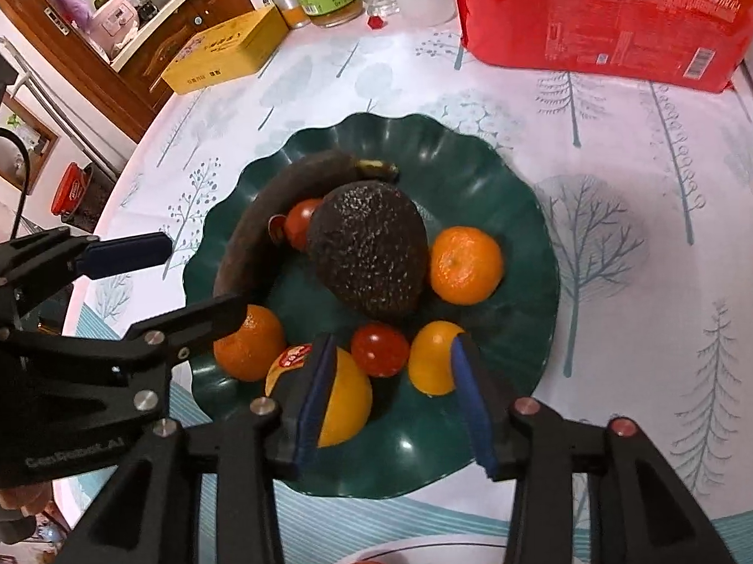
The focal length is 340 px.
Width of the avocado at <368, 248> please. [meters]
0.060 m or so.
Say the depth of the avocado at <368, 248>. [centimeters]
Close to 15.2 cm.
